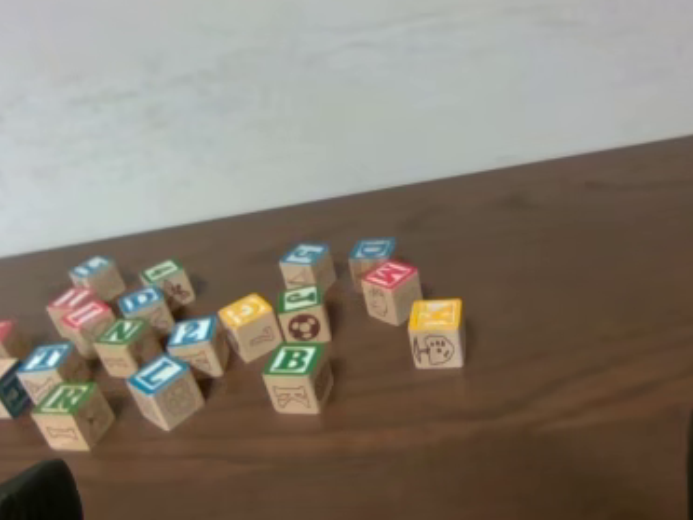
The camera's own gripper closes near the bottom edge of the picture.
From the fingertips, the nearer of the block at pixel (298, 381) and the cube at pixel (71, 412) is the block.
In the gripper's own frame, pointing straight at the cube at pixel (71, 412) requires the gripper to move down.
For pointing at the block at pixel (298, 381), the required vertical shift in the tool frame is down.
